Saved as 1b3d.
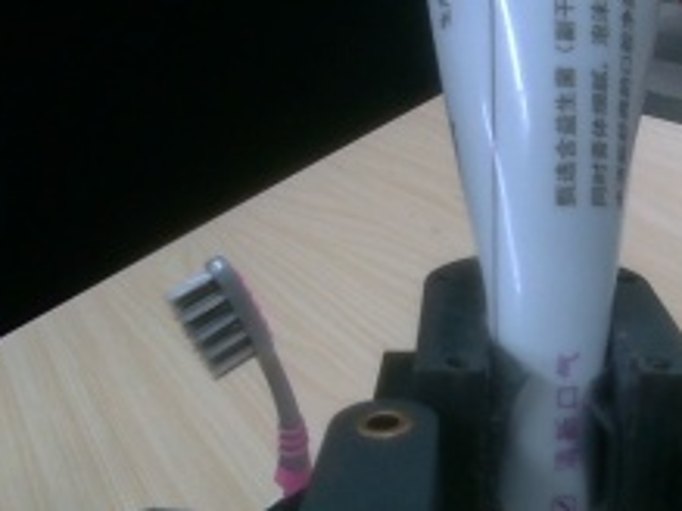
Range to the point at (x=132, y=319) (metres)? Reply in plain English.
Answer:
It's 0.514 m away.
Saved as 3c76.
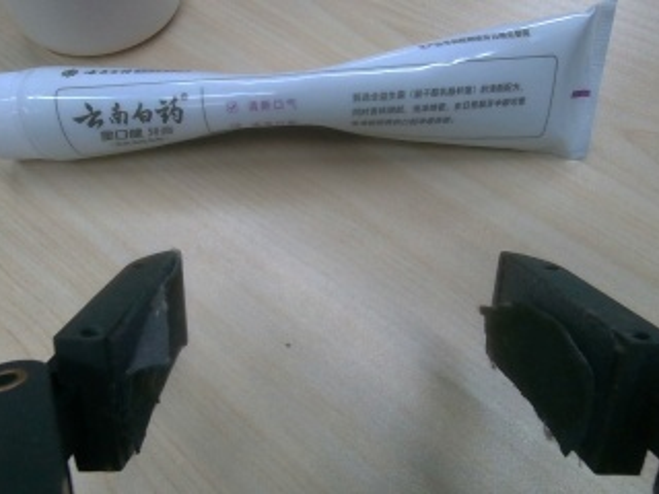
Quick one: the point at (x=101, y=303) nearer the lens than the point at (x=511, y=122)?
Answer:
Yes.
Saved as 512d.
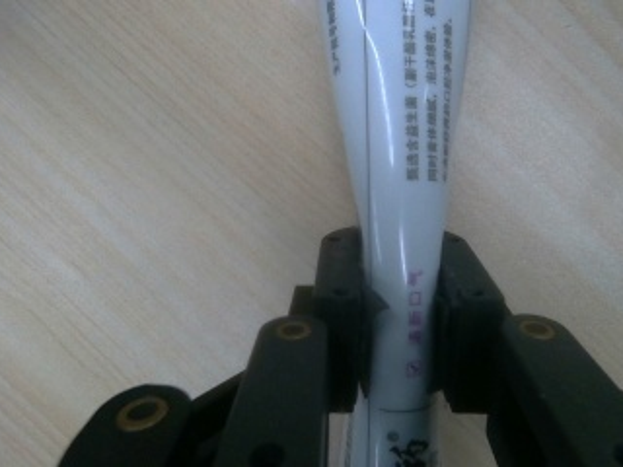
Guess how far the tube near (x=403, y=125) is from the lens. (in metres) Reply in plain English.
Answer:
Roughly 0.073 m.
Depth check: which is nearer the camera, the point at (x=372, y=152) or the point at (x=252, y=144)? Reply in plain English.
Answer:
I'd say the point at (x=372, y=152).
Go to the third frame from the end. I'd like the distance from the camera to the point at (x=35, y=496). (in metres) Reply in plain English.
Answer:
I'd say 0.404 m.
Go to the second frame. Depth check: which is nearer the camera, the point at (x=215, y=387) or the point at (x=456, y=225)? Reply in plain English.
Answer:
That's the point at (x=215, y=387).
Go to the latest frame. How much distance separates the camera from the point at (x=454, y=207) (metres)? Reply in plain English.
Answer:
About 0.110 m.
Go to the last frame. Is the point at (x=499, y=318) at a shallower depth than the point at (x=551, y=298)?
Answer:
Yes.
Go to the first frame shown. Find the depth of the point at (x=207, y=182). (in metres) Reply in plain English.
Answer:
0.676 m or so.
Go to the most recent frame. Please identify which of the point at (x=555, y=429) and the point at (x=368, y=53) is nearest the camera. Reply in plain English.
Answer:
The point at (x=555, y=429) is the nearer one.
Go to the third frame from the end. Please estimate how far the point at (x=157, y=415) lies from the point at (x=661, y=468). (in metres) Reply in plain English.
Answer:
Close to 0.389 m.
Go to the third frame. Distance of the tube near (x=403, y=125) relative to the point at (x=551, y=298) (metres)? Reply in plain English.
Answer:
About 0.070 m, straight-line.
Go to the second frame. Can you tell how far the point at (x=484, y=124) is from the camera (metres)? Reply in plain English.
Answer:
Somewhere near 0.141 m.
